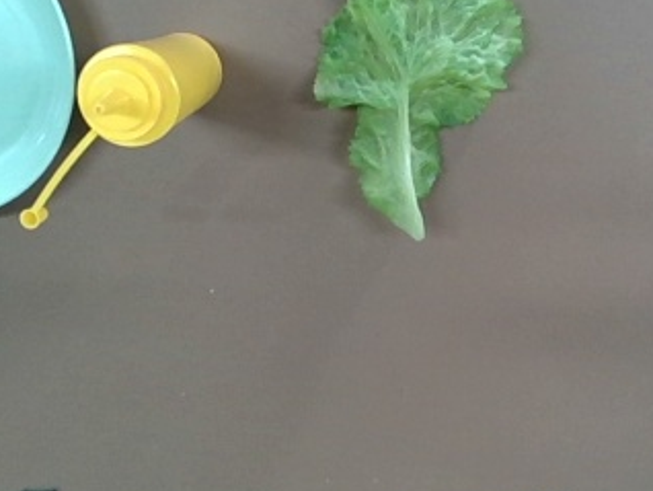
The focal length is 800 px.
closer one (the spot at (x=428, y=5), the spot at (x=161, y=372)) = The spot at (x=428, y=5)
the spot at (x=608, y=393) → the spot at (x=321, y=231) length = 0.231 meters
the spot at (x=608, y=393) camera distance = 0.551 meters
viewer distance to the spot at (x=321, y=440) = 0.579 meters
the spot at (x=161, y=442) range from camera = 0.590 meters
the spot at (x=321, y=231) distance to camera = 0.531 meters
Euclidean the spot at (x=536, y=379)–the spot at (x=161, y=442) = 0.275 meters
